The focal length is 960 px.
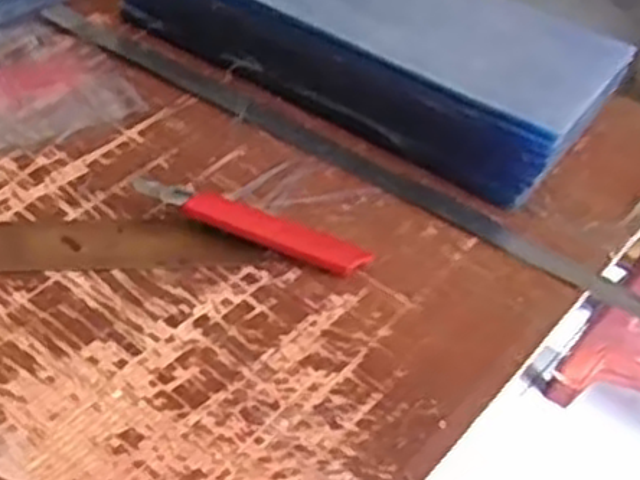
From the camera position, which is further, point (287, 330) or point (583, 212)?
point (583, 212)

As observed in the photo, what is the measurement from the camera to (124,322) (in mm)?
604

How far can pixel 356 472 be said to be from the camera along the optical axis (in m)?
0.56

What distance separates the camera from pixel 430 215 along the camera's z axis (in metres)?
0.74

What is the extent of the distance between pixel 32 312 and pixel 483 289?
0.31 meters

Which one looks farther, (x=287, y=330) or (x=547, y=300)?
(x=547, y=300)

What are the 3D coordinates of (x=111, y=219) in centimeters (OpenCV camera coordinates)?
(-14.7, -1.5, 66.2)

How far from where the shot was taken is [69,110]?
0.76 metres

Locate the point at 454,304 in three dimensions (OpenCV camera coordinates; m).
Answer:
(0.087, 0.046, 0.681)

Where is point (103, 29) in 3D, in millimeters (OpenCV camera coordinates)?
(-194, -185, 851)

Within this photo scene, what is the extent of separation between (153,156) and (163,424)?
0.839ft

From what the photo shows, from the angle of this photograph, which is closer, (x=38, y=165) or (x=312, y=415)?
(x=312, y=415)

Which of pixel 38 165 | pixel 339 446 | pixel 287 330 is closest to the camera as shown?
pixel 339 446

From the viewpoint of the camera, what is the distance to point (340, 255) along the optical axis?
67.7 centimetres

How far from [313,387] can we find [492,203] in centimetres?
23.4

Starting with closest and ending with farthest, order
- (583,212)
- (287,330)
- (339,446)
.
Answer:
1. (339,446)
2. (287,330)
3. (583,212)

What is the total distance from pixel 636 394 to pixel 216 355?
4.417ft

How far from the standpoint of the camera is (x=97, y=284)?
0.62m

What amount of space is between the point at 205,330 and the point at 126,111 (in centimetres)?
23.4

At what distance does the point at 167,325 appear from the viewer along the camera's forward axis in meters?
0.61

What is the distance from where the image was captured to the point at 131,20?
2.799ft

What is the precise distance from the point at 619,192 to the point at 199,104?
339 millimetres

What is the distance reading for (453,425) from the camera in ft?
1.97
